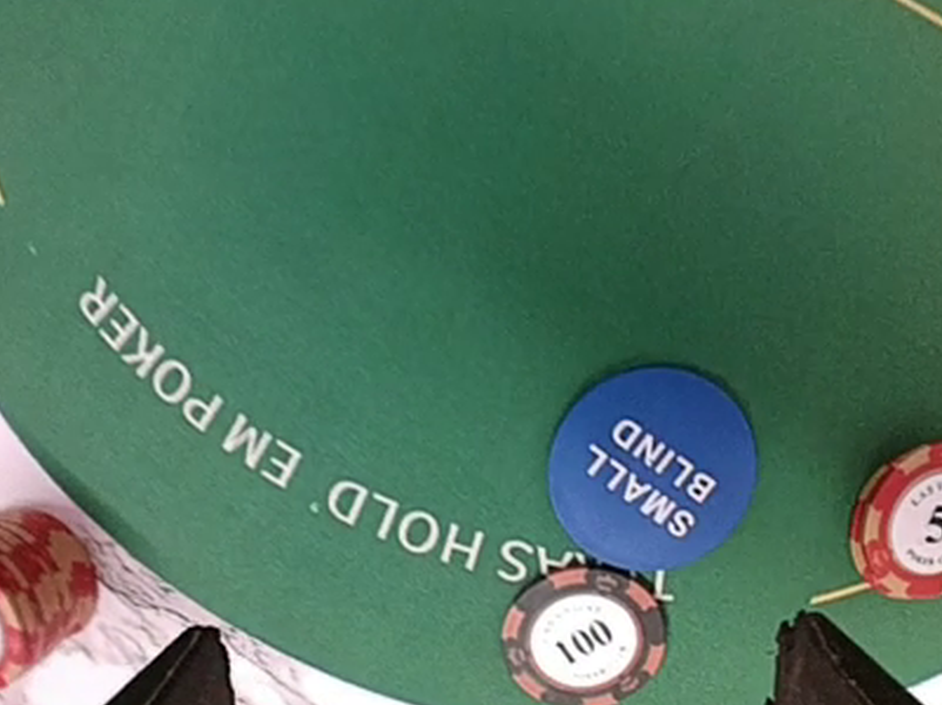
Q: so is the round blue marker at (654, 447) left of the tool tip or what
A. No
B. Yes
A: A.
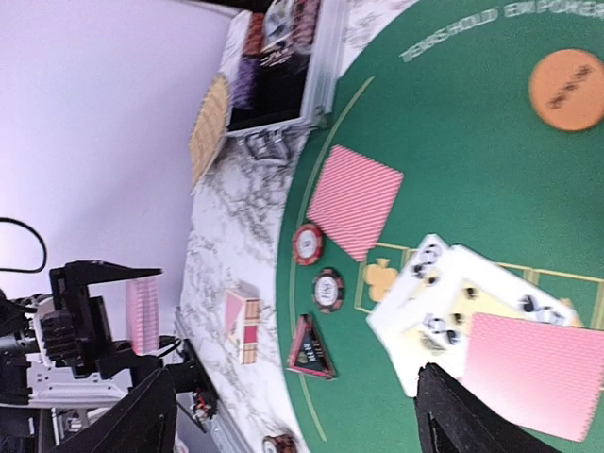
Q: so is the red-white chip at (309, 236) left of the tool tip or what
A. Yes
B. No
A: B.
